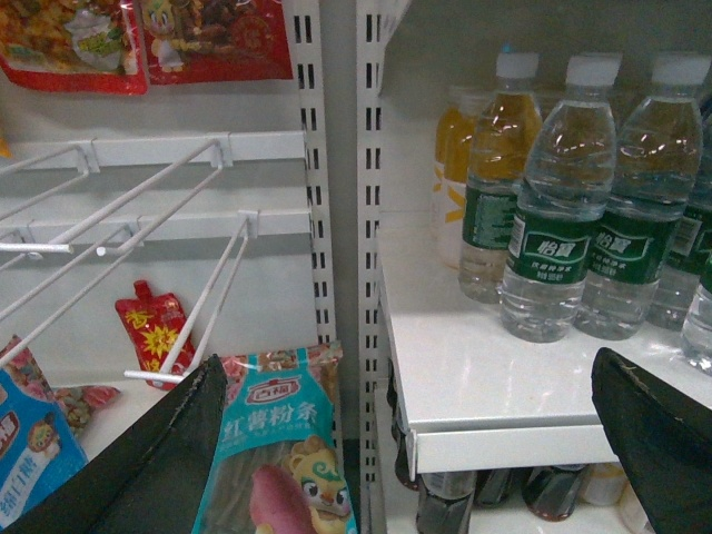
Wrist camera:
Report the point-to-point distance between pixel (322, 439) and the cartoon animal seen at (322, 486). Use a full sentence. The distance from pixel (322, 439) to the cartoon animal seen at (322, 486) is 6.3 cm.
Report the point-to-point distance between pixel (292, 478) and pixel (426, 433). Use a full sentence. The distance from pixel (292, 478) to pixel (426, 433) is 24.1 cm.
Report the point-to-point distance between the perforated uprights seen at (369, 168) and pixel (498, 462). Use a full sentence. The distance from the perforated uprights seen at (369, 168) to pixel (498, 462) is 38.4 cm.
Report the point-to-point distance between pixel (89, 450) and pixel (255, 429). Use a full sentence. The distance from pixel (89, 450) to pixel (255, 429) is 23.2 cm.
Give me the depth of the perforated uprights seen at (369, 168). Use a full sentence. Relative to the camera, the perforated uprights seen at (369, 168) sits at a depth of 57.3 cm.
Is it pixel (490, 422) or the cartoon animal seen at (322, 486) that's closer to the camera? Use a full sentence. Between the cartoon animal seen at (322, 486) and pixel (490, 422), the nearer to the camera turns out to be pixel (490, 422).
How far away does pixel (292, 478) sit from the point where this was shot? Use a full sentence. Seen from the camera, pixel (292, 478) lies at a depth of 49.4 cm.
